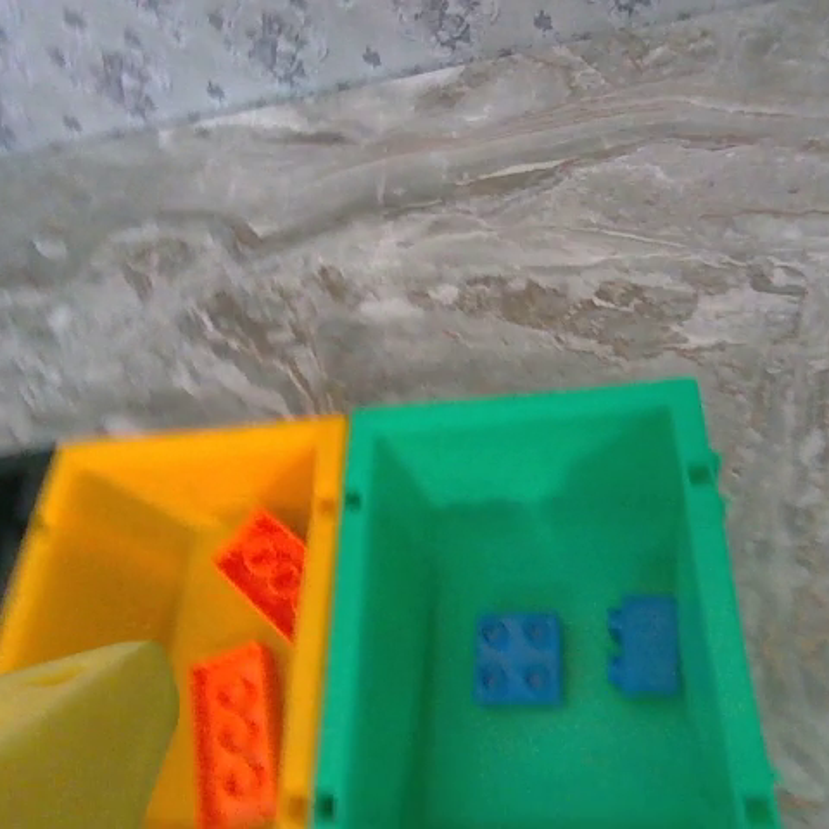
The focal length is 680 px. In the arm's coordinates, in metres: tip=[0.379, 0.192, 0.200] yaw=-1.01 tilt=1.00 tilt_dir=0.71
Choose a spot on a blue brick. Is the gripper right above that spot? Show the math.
Blue brick: pixel (518, 646)
Where the gripper would land: (626, 755)
Offset right in the picture ≈ -0.033 m
Offset up in the picture ≈ 0.036 m
Picture right, in the arm's axes = (cos(yaw), sin(yaw)) = (cos(-1.01), sin(-1.01)) = (0.532, -0.847)
Picture up, in the arm's axes = (-sin(yaw), cos(yaw)) = (0.847, 0.532)
Move = offset right * picture right + offset up * picture up = -0.033 * (0.532, -0.847) + 0.036 * (0.847, 0.532) = (0.013, 0.047) m
Target = tip + move = (0.379, 0.192) + (0.013, 0.047) = (0.392, 0.239) m
Distance to move = sqrt(0.013^2 + 0.047^2) = 0.049 m
Lined up (within 0.02 m)? 0.049 >= 0.02, so no
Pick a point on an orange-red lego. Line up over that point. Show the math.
Orange-red lego: pixel (234, 686)
Where the gripper would land: (626, 755)
Offset right in the picture ≈ -0.152 m
Offset up in the picture ≈ 0.029 m
Picture right, in the arm's axes = (cos(yaw), sin(yaw)) = (cos(-1.01), sin(-1.01)) = (0.532, -0.847)
Picture up, in the arm's axes = (-sin(yaw), cos(yaw)) = (0.847, 0.532)
Move = offset right * picture right + offset up * picture up = -0.152 * (0.532, -0.847) + 0.029 * (0.847, 0.532) = (-0.056, 0.144) m
Target = tip + move = (0.379, 0.192) + (-0.056, 0.144) = (0.323, 0.336) m
Distance to move = sqrt((-0.056)^2 + 0.144^2) = 0.155 m
Lined up to begin with (within 0.02 m)? 0.155 >= 0.02, so no
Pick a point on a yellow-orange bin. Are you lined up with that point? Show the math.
Yellow-orange bin: pixel (135, 513)
Where the gripper would land: (626, 755)
Offset right in the picture ≈ -0.190 m
Offset up in the picture ≈ 0.094 m
Picture right, in the arm's axes = (cos(yaw), sin(yaw)) = (cos(-1.01), sin(-1.01)) = (0.532, -0.847)
Picture up, in the arm's axes = (-sin(yaw), cos(yaw)) = (0.847, 0.532)
Move = offset right * picture right + offset up * picture up = -0.190 * (0.532, -0.847) + 0.094 * (0.847, 0.532) = (-0.021, 0.211) m
Target = tip + move = (0.379, 0.192) + (-0.021, 0.211) = (0.358, 0.403) m
Distance to move = sqrt((-0.021)^2 + 0.211^2) = 0.212 m
Lined up (within 0.02 m)? 0.212 >= 0.02, so no
